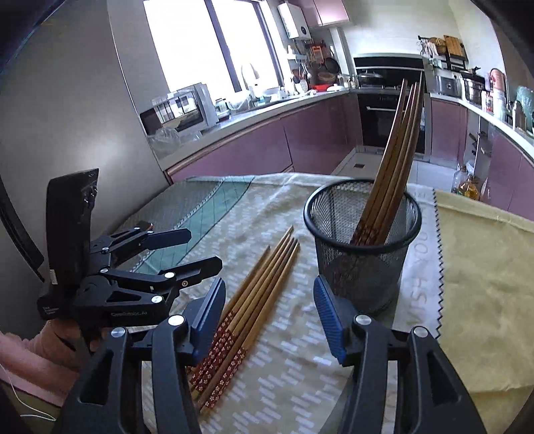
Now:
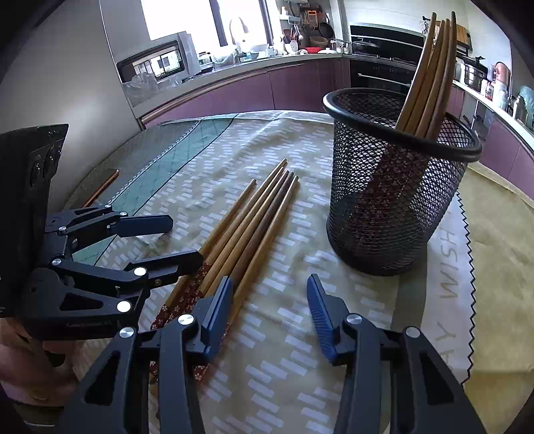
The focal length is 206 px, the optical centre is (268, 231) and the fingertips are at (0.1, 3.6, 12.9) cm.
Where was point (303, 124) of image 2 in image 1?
[308, 188]
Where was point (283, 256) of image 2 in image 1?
[286, 306]
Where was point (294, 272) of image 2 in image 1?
[294, 317]
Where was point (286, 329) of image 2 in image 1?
[285, 354]
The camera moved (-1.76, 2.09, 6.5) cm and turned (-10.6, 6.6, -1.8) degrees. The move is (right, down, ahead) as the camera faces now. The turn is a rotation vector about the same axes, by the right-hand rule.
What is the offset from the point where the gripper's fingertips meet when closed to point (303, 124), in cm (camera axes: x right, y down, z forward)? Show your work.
Same point in image 1: (308, 188)
Lens distortion: too large to triangulate
Depth by eye ≈ 26.4 cm
Right of the camera ≈ 5.0 cm
Down from the camera ≈ -15.5 cm
From the fingertips = (right, down, depth) − fingertips = (5.0, -15.5, 26.4) − (0.1, 3.6, 12.9) = (4.9, -19.1, 13.5) cm
Is that point where the fingertips would close? no
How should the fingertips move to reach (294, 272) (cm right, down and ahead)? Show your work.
Same point in image 1: (294, 317)
Lens distortion: too large to triangulate
Depth by eye ≈ 13.6 cm
Right of the camera = (x − centre x) × depth / focal length = (294 − 268) × 13.6 / 206 = 1.7 cm
Down from the camera = (y − centre y) × depth / focal length = (272 − 231) × 13.6 / 206 = 2.7 cm
From the fingertips = (right, down, depth) − fingertips = (1.7, 2.7, 13.6) − (0.1, 3.6, 12.9) = (1.6, -0.9, 0.7) cm
Is that point where the fingertips would close? maybe
